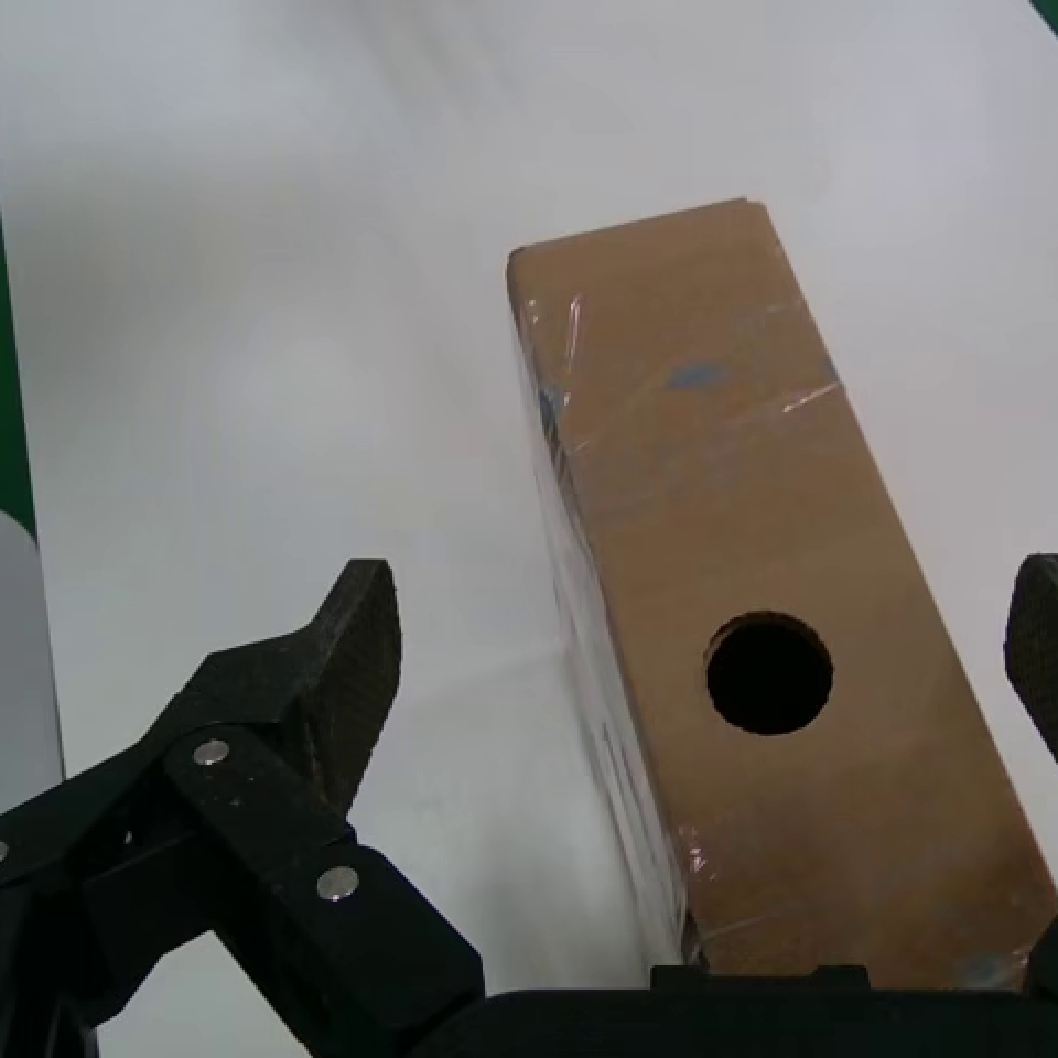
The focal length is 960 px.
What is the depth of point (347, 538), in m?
0.408
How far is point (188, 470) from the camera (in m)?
0.422
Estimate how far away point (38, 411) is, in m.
0.435
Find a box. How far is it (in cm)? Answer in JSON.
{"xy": [818, 816], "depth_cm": 13.9}
